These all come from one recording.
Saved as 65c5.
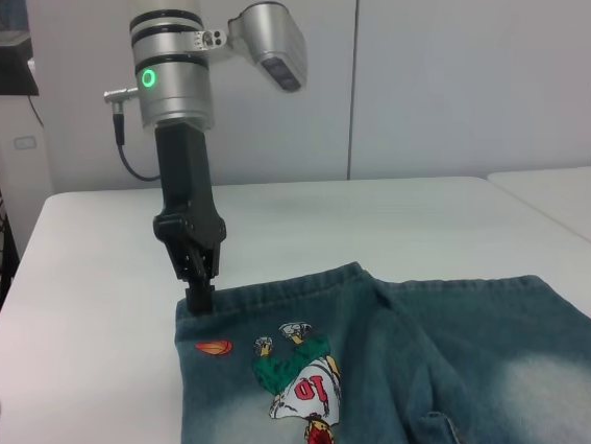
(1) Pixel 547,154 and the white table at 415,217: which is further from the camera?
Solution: pixel 547,154
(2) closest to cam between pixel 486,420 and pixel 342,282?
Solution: pixel 486,420
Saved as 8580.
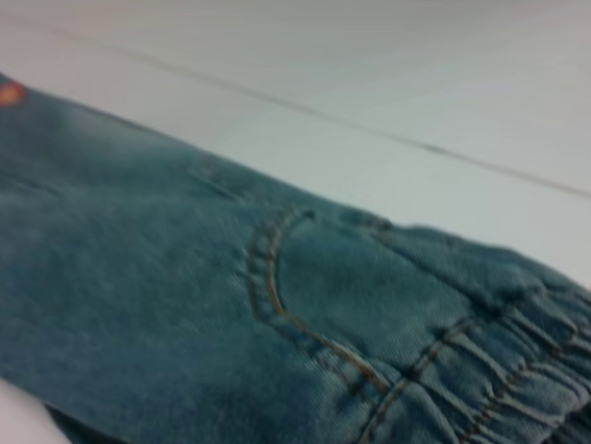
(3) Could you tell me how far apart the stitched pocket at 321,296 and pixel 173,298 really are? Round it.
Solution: 0.06 m
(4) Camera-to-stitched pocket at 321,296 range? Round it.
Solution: 0.27 m
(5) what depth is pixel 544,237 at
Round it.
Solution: 0.32 m
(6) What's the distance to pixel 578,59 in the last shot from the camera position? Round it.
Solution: 0.56 m
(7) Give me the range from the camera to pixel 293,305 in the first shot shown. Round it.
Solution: 0.49 m
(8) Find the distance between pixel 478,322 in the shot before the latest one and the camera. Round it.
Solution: 0.47 m
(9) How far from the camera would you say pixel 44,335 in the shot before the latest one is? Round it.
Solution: 0.46 m
